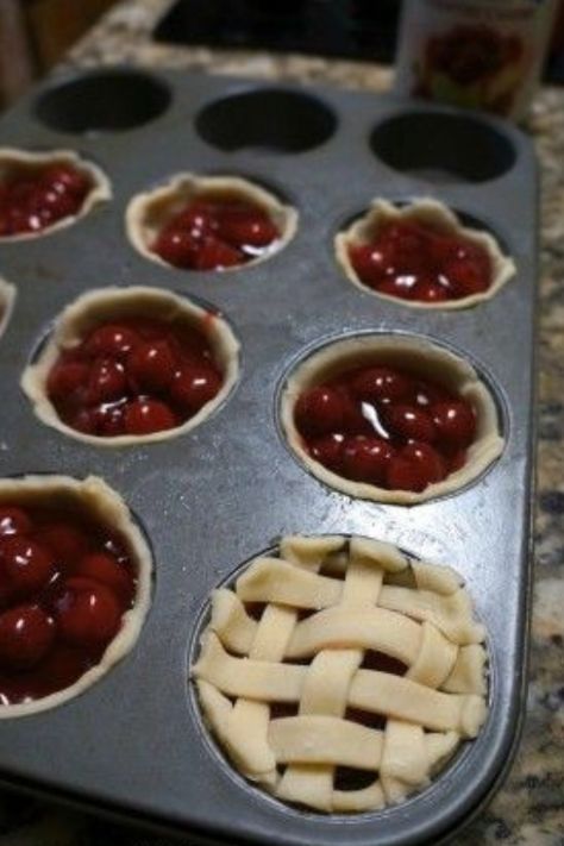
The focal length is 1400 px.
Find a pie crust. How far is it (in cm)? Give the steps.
Location: (334, 671)
Opposite edges: (192, 676), (484, 664)
Apparent size = √((484 - 192)² + (676 - 664)²) = 292 px
Physical size ≈ 7.3 cm
Distance from the camera = focal length × physical size / apparent size = 1400 × 7.3 / 292 = 35.0 cm
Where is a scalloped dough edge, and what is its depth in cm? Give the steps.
Location: (418, 364)
Opposite edges: (287, 378), (503, 440)
Apparent size = √((503 - 287)² + (440 - 378)²) = 225 px
Physical size ≈ 6.7 cm
Distance from the camera = focal length × physical size / apparent size = 1400 × 6.7 / 225 = 41.7 cm
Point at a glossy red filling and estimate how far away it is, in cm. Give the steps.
Location: (387, 428)
Opposite edges: (294, 414), (472, 438)
Apparent size = √((472 - 294)² + (438 - 414)²) = 180 px
Physical size ≈ 5.3 cm
Distance from the camera = focal length × physical size / apparent size = 1400 × 5.3 / 180 = 41.2 cm
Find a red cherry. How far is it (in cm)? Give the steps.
Location: (87, 613)
Opposite edges: (71, 578), (101, 645)
Apparent size = √((101 - 71)² + (645 - 578)²) = 73 px
Physical size ≈ 1.9 cm
Distance from the camera = focal length × physical size / apparent size = 1400 × 1.9 / 73 = 36.4 cm
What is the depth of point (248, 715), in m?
0.343
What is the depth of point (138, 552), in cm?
37.2
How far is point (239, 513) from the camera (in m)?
0.381
